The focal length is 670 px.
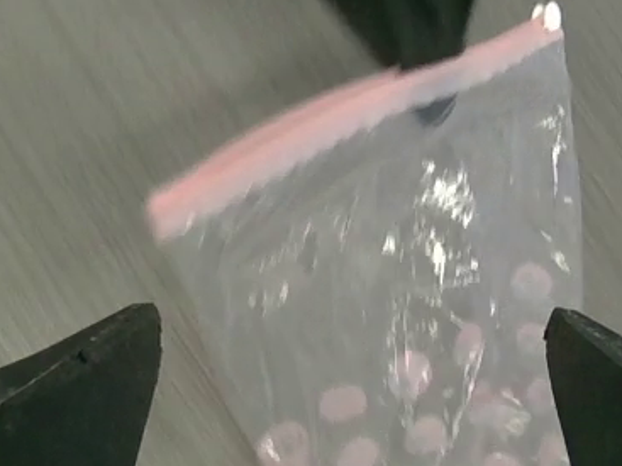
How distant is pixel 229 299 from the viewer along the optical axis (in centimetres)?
42.5

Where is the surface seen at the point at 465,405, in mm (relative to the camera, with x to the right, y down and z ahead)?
(105, 118, 445)

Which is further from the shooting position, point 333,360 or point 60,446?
point 333,360

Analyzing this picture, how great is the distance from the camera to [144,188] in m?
0.429

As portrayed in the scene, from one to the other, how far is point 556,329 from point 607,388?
30 mm

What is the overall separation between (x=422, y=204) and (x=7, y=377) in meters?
0.383

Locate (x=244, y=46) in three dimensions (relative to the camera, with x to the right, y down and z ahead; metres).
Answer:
(-0.045, -0.130, 0.468)

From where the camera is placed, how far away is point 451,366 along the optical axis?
44.9 centimetres

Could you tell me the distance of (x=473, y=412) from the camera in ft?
1.461

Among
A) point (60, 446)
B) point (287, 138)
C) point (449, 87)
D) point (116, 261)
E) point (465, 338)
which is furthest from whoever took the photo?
point (465, 338)

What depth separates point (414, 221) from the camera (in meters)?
0.461

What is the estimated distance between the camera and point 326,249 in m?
0.444

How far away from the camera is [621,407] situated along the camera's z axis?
0.102 meters

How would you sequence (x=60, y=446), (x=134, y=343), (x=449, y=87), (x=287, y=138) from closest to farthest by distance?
(x=60, y=446) < (x=134, y=343) < (x=287, y=138) < (x=449, y=87)

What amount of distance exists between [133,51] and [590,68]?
0.361 m

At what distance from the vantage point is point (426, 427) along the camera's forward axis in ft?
1.429

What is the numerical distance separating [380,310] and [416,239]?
0.186 feet

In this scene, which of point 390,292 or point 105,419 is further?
point 390,292

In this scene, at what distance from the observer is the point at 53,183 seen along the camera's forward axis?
16.43 inches

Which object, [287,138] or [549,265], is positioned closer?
[287,138]

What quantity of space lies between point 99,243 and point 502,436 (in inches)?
11.61

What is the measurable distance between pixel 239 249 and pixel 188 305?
0.047m

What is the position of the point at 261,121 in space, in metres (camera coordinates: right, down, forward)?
(-0.033, -0.076, 0.459)
